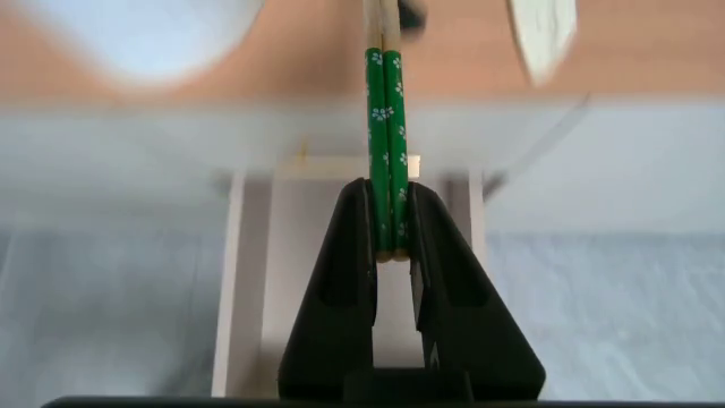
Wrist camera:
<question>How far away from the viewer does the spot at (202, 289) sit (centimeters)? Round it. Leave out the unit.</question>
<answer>98</answer>
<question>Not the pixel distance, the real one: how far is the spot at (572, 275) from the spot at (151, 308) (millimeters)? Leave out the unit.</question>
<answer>1093</answer>
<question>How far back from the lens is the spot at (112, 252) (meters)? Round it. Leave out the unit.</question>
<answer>1.01</answer>
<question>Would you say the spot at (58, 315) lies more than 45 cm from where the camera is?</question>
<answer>Yes.</answer>
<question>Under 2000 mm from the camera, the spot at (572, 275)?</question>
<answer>Yes.</answer>
